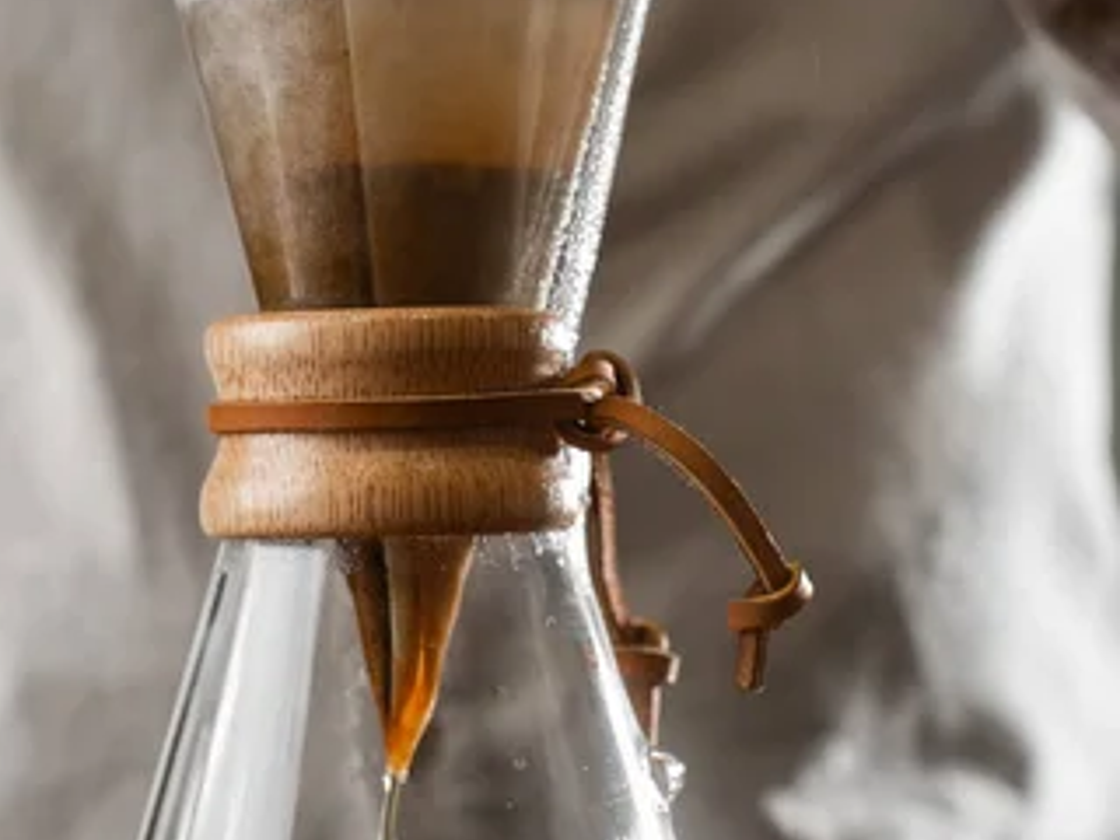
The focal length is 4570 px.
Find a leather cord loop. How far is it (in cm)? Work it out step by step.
Location: (593, 432)
Endpoints: (215, 404), (810, 586)
Size in pixels = √((810 − 215)² + (586 − 404)²) = 622 px
True size ≈ 10.4 cm
Distance from the camera = focal length × true size / size in pixels = 4570 × 10.4 / 622 = 76.4 cm
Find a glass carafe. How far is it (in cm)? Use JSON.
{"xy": [421, 666], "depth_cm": 75.8}
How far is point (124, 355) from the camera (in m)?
1.053
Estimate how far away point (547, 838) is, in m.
0.755
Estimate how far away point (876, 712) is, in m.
1.042
